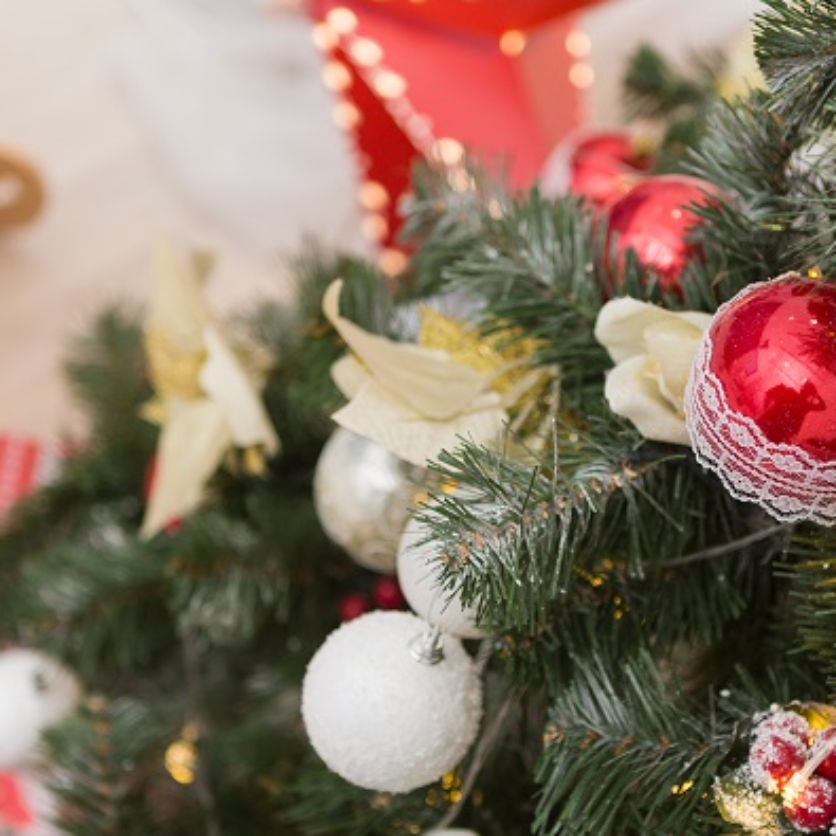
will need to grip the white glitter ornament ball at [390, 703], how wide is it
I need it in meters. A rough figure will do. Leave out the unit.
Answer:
0.06
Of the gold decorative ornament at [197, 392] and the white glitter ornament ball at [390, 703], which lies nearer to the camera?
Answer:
white glitter ornament ball
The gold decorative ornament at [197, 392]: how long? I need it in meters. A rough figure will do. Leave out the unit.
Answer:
0.11
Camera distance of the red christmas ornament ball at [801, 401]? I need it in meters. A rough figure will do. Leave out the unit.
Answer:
0.68
